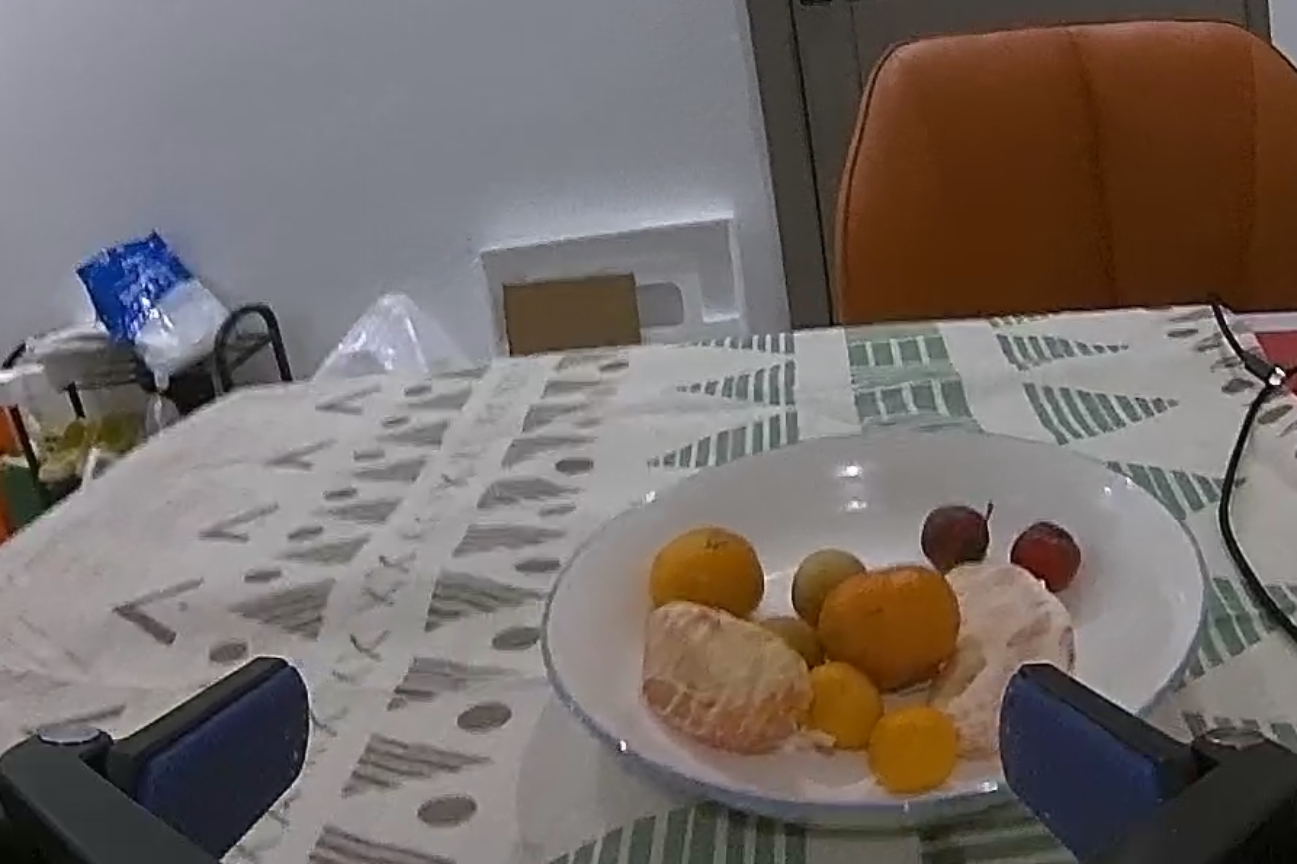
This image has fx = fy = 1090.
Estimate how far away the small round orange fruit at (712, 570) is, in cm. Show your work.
Real span ≈ 3.9 cm
Edges: (652, 562), (763, 577)
Span in pixels = √((763 − 652)² + (577 − 562)²) = 112 px
Depth = focal length × real span / span in pixels = 1090 × 3.9 / 112 = 38.0 cm
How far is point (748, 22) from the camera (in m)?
1.764
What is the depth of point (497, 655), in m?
0.399
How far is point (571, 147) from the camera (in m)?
1.905
